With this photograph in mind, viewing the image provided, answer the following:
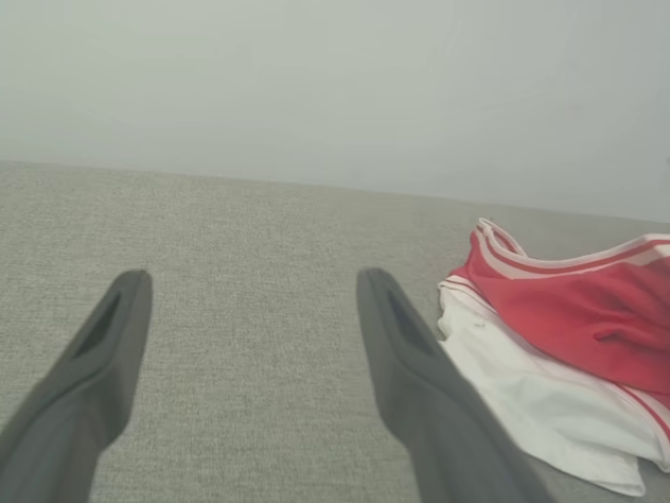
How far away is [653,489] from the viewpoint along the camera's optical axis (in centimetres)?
25.8

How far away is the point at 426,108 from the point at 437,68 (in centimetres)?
5.1

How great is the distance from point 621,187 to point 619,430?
2.176 feet

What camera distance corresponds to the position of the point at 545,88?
0.710 m

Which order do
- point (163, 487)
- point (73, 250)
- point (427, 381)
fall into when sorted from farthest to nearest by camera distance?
point (73, 250)
point (163, 487)
point (427, 381)

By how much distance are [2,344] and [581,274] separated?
11.92 inches

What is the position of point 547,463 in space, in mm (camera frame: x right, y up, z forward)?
(99, -99, 254)

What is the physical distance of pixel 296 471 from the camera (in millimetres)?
218

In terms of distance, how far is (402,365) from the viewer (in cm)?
8.0

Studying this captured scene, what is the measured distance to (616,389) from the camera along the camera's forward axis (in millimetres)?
272

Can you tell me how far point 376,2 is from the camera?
1.970 ft

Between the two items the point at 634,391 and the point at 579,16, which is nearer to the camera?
the point at 634,391

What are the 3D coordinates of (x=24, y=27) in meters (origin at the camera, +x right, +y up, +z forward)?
(-0.338, 0.246, 0.523)

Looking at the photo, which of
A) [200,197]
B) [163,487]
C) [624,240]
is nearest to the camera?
[163,487]

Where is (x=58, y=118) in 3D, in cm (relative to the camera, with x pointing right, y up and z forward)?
(-32.9, 16.0, 58.1)

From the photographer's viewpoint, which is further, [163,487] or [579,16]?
[579,16]

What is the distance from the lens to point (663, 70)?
28.95 inches

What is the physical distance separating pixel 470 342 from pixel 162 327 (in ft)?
0.539

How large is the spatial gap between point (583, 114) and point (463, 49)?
0.687 ft

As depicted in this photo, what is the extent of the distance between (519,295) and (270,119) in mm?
429

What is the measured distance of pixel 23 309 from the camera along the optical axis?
256 mm

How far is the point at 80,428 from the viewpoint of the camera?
0.068 meters

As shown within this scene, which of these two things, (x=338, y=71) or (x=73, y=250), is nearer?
(x=73, y=250)
